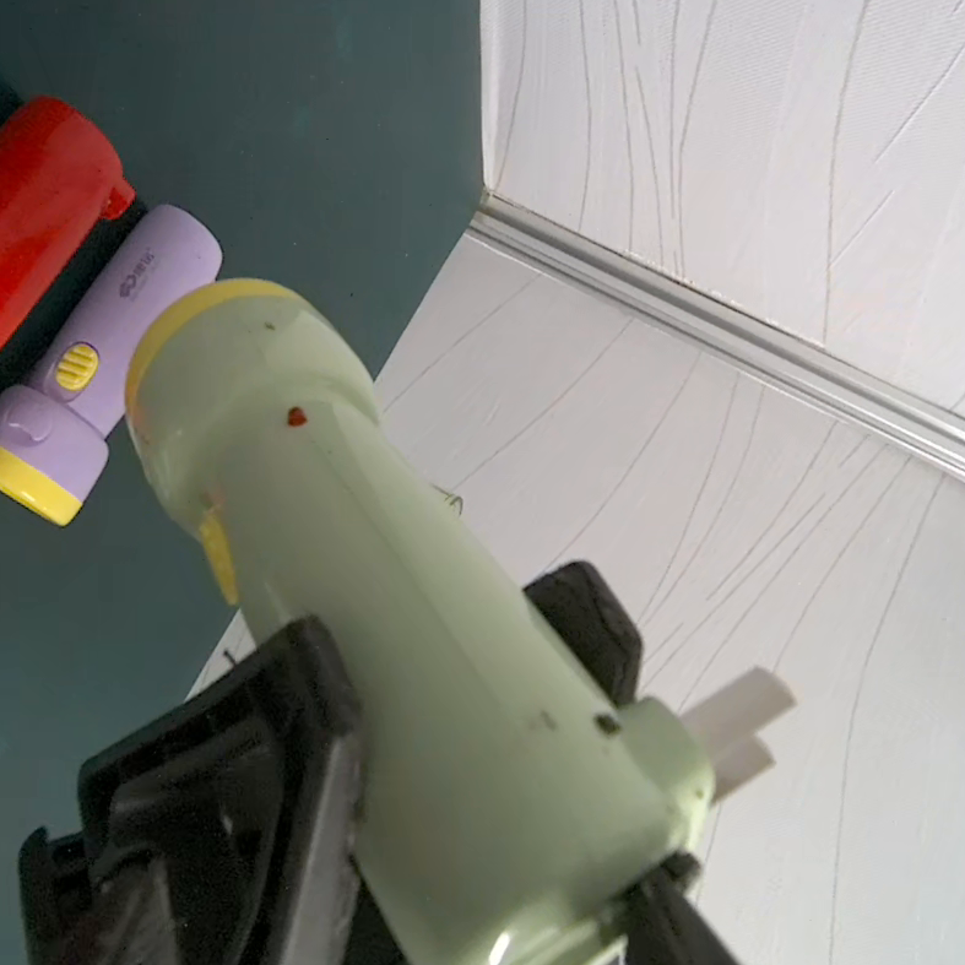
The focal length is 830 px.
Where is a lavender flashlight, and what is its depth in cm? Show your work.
Pixel: (39, 435)
Endpoints: (8, 494), (188, 214)
Size in pixels = √((188 − 8)² + (494 − 214)²) = 333 px
Physical size ≈ 11.8 cm
Depth = focal length × physical size ÷ size in pixels = 830 × 11.8 ÷ 333 = 29.4 cm
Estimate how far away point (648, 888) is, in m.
0.087
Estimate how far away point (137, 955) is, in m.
0.080
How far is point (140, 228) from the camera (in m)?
0.317
